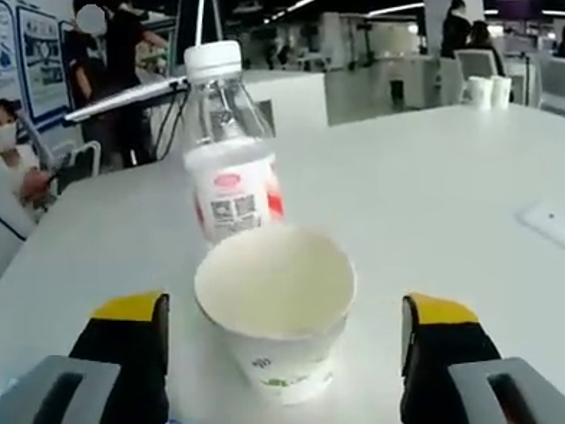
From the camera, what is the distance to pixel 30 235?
1.083 ft

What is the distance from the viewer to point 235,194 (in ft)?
0.539

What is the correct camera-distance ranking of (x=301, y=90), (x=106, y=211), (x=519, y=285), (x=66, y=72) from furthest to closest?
(x=66, y=72), (x=301, y=90), (x=106, y=211), (x=519, y=285)

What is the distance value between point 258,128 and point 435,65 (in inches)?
163.95

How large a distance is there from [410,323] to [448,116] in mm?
678

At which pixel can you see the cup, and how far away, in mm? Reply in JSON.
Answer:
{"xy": [277, 315], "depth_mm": 108}

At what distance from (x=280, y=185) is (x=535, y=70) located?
3443 millimetres

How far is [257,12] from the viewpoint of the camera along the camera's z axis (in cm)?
404.7

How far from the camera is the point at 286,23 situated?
4.188m

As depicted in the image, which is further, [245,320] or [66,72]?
[66,72]

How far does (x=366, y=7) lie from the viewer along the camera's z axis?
13.568ft

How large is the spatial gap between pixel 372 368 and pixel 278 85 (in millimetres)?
1854

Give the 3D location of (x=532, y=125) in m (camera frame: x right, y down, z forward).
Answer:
(0.576, -0.171, 0.497)

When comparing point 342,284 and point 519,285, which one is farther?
point 519,285

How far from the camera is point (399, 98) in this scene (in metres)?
4.211

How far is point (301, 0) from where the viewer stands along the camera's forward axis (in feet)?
13.210

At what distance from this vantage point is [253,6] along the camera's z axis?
13.103 ft

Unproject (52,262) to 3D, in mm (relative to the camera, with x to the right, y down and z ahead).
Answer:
(-263, 71, 274)

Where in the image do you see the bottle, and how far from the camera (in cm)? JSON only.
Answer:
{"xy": [227, 165], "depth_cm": 15.8}
